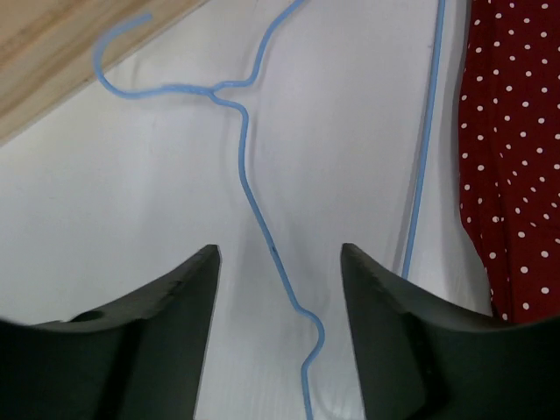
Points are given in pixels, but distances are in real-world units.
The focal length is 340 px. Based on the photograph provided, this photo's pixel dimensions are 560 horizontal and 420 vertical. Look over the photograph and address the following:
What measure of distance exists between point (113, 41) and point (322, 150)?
16.7 centimetres

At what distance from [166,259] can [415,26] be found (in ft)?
0.75

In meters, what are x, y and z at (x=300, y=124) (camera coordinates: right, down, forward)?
(0.013, -0.057, 0.232)

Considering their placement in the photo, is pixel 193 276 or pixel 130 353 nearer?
pixel 130 353

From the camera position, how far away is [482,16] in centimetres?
19.9

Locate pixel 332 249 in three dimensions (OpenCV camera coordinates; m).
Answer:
(0.033, 0.025, 0.217)

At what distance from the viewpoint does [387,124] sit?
0.725ft

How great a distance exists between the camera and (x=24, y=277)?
0.822 ft

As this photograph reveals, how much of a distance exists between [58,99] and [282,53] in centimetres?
17.2

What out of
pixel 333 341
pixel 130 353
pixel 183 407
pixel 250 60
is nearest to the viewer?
pixel 130 353

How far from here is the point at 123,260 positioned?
0.24 metres

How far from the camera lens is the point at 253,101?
0.784ft

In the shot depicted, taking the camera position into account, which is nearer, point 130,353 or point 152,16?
point 130,353

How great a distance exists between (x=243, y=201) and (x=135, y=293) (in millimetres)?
142

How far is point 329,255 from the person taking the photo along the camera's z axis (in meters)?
0.22

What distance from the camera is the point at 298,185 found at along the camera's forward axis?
22.7 cm

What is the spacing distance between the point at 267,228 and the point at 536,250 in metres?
0.15

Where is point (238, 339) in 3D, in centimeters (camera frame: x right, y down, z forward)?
(-2.6, 8.3, 21.8)

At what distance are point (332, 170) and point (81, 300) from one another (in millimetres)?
197

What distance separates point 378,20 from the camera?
0.23 metres

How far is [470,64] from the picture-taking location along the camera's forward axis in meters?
0.20

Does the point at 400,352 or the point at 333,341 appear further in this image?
the point at 333,341

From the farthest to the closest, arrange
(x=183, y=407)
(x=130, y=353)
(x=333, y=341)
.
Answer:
(x=333, y=341), (x=183, y=407), (x=130, y=353)
